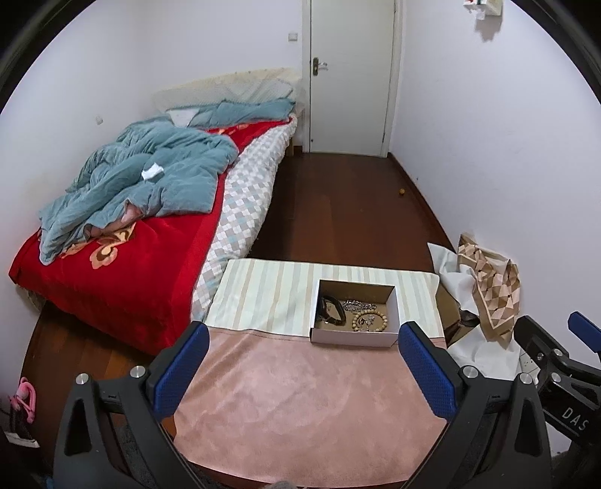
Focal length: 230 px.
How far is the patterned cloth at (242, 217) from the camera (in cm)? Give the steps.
Actual span ≈ 14.2 cm
Edge pixels: (222, 210), (262, 224)
Span in pixels = √((262 - 222)² + (224 - 210)²) = 42 px
Distance = focal length · actual span / span in pixels = 230 · 14.2 / 42 = 77.8 cm
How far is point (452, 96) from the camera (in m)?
0.912
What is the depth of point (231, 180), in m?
0.843
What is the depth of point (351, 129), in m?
2.060
